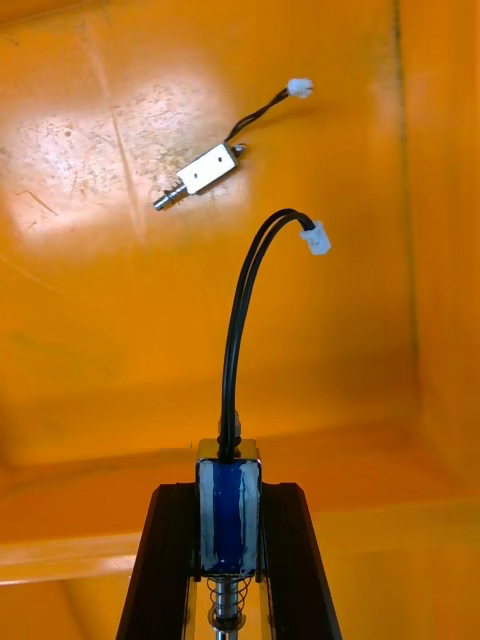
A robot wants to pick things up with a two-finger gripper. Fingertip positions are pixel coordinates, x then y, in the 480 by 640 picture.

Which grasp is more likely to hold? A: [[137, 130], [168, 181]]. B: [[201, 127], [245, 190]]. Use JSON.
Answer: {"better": "B", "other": "misses"}

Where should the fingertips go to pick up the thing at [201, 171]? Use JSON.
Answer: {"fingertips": [[192, 138], [227, 198]]}

